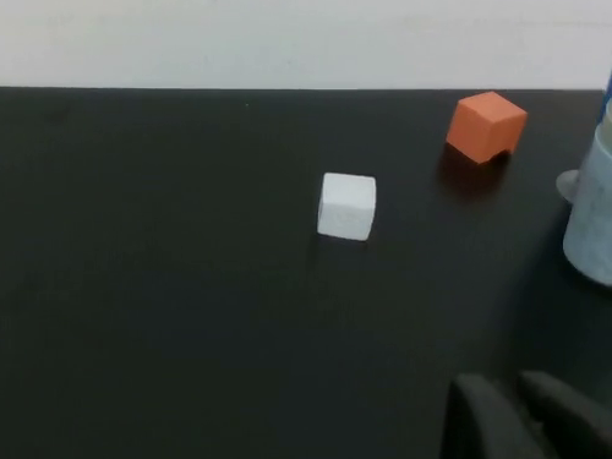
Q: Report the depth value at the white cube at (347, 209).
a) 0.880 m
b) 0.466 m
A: b
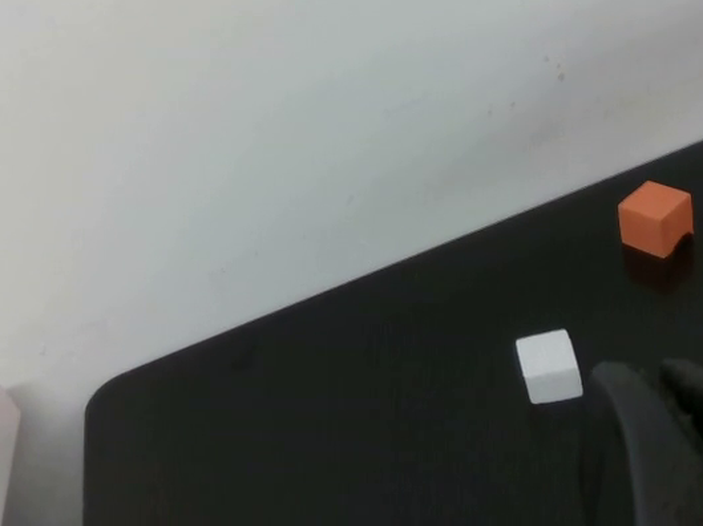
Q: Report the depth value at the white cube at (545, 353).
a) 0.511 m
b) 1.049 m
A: a
